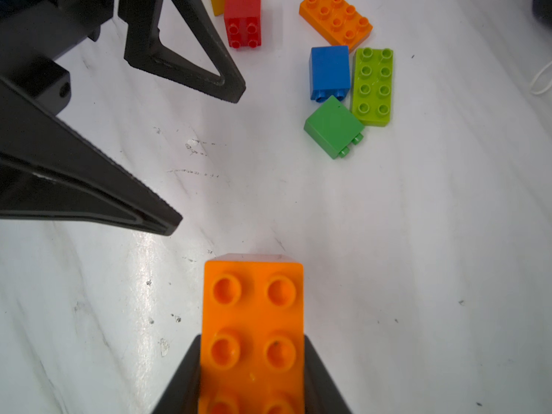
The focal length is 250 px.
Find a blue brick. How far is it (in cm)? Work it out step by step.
Pixel: (330, 81)
Edge pixels: (328, 47), (331, 95)
Size in pixels = √((331 - 328)² + (95 - 47)²) = 48 px
Physical size ≈ 4.0 cm
Distance from the camera = focal length · physical size / size in pixels = 250 · 4.0 / 48 = 20.8 cm
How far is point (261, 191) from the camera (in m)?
0.221
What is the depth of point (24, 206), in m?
0.090
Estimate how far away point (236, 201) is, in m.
0.222
